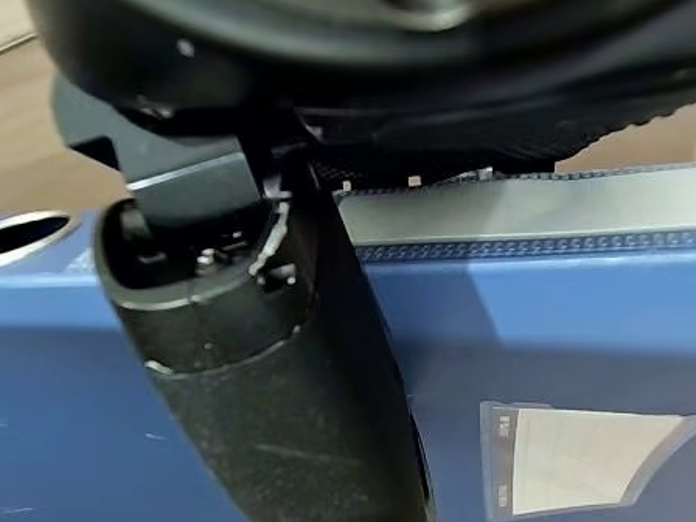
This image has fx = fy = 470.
the spot at pixel <463, 254> observed depth (cm): 8.3
depth separation the spot at pixel <407, 497> to the spot at pixel <109, 356> (cm): 3.3
nearer of the spot at pixel <642, 219> and the spot at pixel <598, 418>: spot at pixel <642, 219>
the spot at pixel <109, 356> to the spot at pixel <407, 497> dist (cm): 7.0
the spot at pixel <521, 353> z-depth (cm): 9.1
